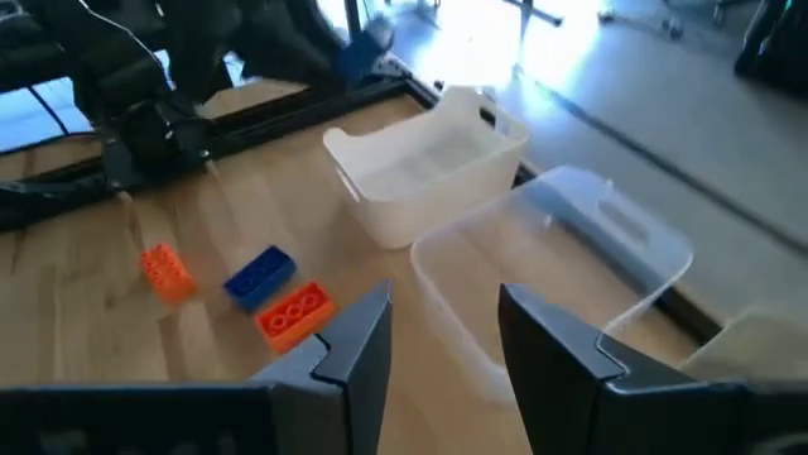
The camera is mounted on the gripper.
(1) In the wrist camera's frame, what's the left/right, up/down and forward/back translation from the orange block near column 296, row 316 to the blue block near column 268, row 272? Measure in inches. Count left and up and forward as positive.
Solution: +1.4, +1.4, +1.3
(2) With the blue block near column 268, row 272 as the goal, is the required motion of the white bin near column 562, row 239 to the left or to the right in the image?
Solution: left
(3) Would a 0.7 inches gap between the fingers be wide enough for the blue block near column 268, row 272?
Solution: No
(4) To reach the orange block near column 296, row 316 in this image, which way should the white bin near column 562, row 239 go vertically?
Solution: down
